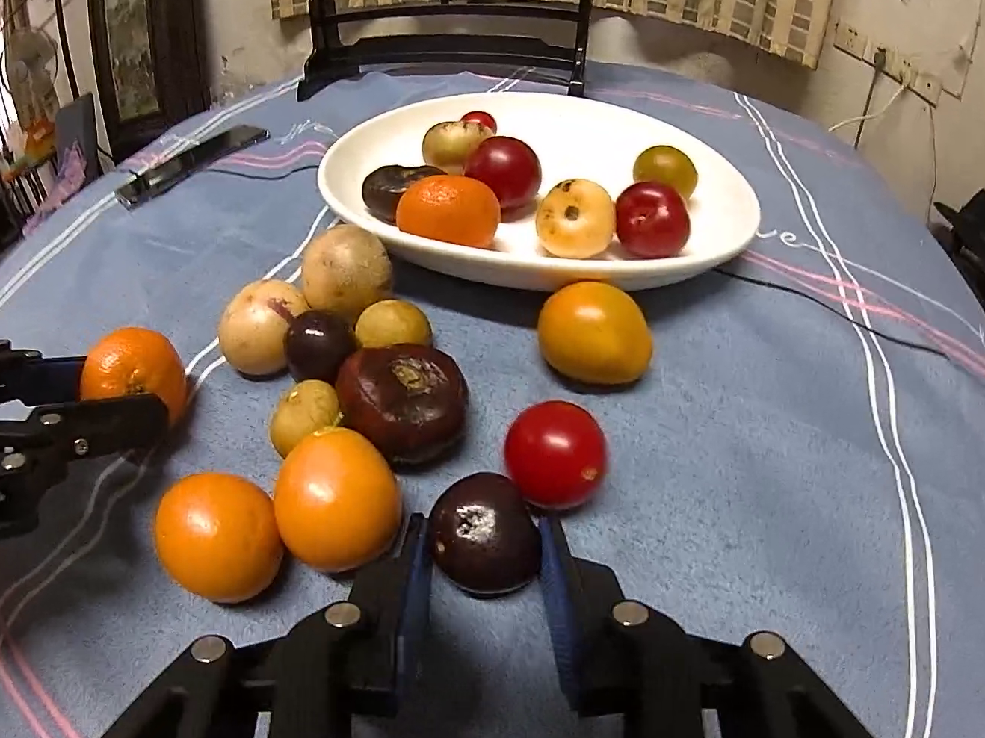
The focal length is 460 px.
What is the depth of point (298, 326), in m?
0.147
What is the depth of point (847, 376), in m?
0.170
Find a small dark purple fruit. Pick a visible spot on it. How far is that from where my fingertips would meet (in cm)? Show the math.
Where the fingertips would meet: at (492, 537), depth ≈ 12.9 cm
Small dark purple fruit: at (484, 533), depth ≈ 10.9 cm
Forward = object depth − fingertip depth = 10.9 − 12.9 = -2.0 cm
Right of the fingertips ≈ -0.2 cm
Down from the fingertips ≈ -0.7 cm
Distance = √(forward² + right² + down²) = √((-2.0)² + (-0.2)² + (-0.7)²) = 2.1 cm
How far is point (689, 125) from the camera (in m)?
0.364
